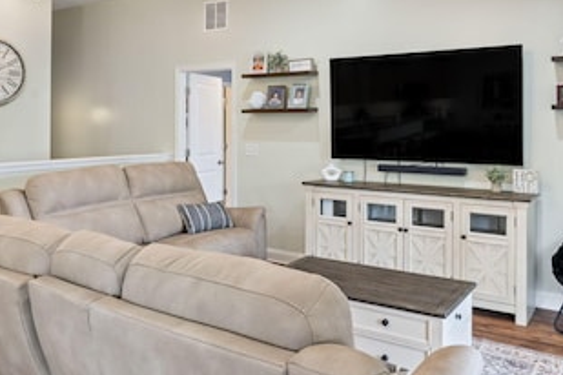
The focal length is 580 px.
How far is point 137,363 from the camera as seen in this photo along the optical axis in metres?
1.57

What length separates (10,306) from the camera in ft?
6.19

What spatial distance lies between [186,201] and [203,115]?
2038 mm

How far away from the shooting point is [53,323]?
1800mm

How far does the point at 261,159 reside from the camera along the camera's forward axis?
599cm

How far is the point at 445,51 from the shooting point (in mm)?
4721

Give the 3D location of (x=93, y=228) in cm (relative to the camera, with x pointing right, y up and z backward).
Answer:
(-136, -28, -418)

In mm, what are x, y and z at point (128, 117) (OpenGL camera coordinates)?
(-1852, 858, -6811)

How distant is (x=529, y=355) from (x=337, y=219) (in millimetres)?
1822

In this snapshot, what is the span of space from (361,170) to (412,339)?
258 cm

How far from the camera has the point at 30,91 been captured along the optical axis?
5919 millimetres

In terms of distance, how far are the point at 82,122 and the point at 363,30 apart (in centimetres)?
394

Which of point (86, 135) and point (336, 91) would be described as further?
point (86, 135)

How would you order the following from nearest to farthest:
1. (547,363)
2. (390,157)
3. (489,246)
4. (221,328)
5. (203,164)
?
(221,328) → (547,363) → (489,246) → (390,157) → (203,164)

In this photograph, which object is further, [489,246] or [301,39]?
[301,39]

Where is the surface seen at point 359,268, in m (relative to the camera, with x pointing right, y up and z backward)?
(0.47, -0.48, -3.60)

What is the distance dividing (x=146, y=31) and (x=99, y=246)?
5.24 metres

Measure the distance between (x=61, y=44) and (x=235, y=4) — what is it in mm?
2849

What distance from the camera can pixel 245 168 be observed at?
609cm

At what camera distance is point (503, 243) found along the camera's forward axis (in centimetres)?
426

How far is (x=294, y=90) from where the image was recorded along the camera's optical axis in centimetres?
565

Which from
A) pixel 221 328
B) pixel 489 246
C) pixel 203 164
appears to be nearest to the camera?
pixel 221 328

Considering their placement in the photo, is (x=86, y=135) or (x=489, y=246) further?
(x=86, y=135)
